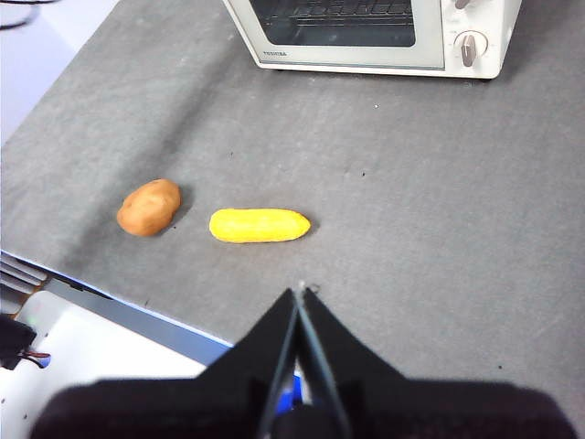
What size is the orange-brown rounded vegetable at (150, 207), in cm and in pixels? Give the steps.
Physical span ≈ 9.1 cm
Opposite edges: (122, 227), (178, 189)
Span in the image = √((178 - 122)² + (227 - 189)²) = 68 px
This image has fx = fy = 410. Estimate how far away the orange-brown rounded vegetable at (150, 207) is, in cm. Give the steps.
Distance = focal length · physical span / span in the image = 410 · 9.1 / 68 = 54.9 cm
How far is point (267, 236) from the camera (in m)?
0.51
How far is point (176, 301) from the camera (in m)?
0.54
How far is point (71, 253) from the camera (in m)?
0.64
